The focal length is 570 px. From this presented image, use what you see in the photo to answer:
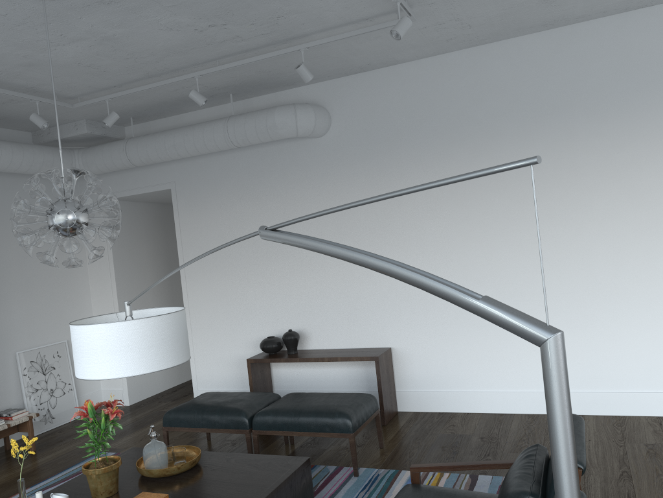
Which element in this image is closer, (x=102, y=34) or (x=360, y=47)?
(x=102, y=34)

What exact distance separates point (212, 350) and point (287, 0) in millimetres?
3884

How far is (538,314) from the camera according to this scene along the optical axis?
194 inches

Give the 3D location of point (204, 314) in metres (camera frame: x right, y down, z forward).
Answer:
(-1.39, 0.72, 6.28)

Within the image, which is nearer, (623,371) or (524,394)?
(623,371)

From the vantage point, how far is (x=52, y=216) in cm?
304

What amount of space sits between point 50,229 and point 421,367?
11.6 ft

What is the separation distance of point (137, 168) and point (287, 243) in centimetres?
585

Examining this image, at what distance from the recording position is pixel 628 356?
4668mm

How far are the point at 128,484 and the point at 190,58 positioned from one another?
311 centimetres

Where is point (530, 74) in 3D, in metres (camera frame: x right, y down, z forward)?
(1.68, -1.47, 4.84)

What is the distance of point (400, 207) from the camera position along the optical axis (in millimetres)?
5350

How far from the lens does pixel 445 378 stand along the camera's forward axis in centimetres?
527

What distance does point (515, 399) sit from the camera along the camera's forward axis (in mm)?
5021

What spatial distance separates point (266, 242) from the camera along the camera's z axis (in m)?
5.93

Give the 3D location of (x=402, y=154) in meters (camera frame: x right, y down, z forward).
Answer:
(0.66, -0.88, 5.31)

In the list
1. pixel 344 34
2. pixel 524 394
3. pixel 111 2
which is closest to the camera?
pixel 111 2

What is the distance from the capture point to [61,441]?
5.63 meters

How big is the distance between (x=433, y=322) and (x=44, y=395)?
165 inches

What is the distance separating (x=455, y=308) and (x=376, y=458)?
1.56 metres

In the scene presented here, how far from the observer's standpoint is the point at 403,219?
5.35 meters

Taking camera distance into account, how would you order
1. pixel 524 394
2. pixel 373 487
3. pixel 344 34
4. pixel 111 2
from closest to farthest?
pixel 111 2 → pixel 373 487 → pixel 344 34 → pixel 524 394
